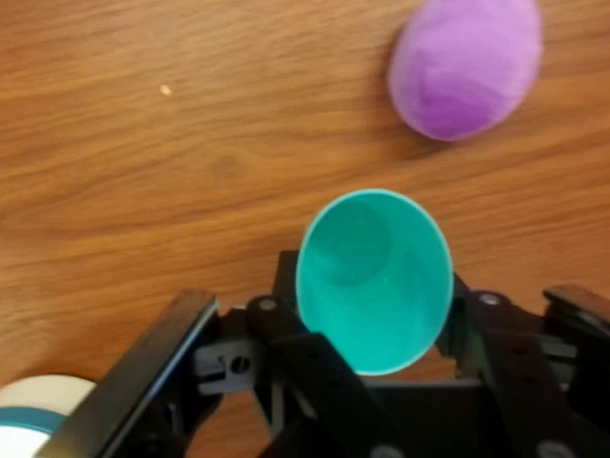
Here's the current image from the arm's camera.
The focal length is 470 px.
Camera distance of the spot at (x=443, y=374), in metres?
About 0.100 m from the camera.
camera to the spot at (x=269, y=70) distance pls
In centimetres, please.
Maybe 24.8 cm.
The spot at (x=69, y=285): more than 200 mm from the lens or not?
Yep.
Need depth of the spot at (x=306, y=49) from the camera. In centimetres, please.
That's 24.6 cm.
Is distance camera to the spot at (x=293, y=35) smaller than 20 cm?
Nope.
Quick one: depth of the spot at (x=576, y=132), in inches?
Around 10.3 in.
